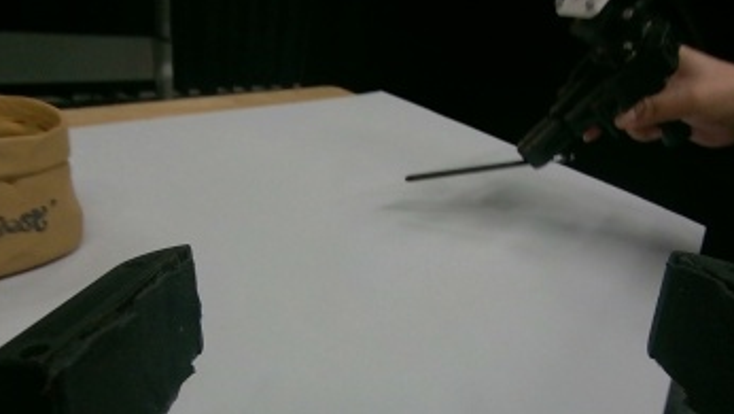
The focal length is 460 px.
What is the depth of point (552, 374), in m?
0.28
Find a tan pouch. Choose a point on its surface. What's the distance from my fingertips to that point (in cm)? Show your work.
Where the fingertips would meet: pixel (421, 279), depth ≈ 11.4 cm
Tan pouch: pixel (5, 202), depth ≈ 22.7 cm
Forward = object depth - fingertip depth = 22.7 - 11.4 = 11.3 cm
Right of the fingertips ≈ -19.7 cm
Down from the fingertips ≈ -3.0 cm
Total distance = √(forward² + right² + down²) = √(11.3² + (-19.7)² + (-3.0)²) = 22.9 cm
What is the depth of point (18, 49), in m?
1.46
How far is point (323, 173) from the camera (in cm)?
44.5
